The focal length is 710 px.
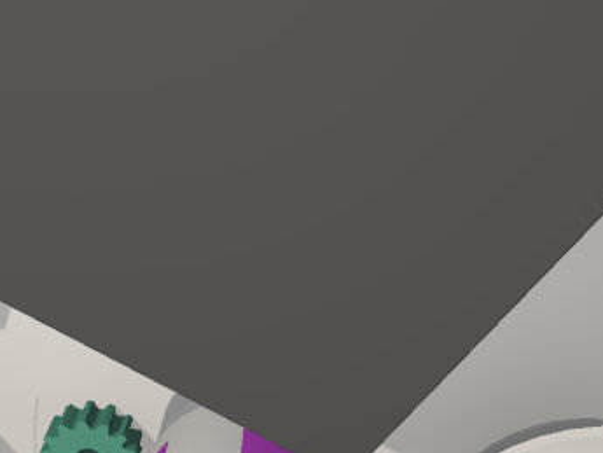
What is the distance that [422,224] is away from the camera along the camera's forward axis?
91 millimetres

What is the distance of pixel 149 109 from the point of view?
8.5cm

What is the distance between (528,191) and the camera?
0.293 feet

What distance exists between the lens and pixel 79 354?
7.16 inches

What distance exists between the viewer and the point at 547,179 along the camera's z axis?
88mm

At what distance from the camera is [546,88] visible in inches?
3.29

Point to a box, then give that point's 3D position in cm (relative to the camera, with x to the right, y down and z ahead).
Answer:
(261,112), at (-0.5, -1.3, 8.5)

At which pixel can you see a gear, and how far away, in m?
(90, 434), 0.183 m
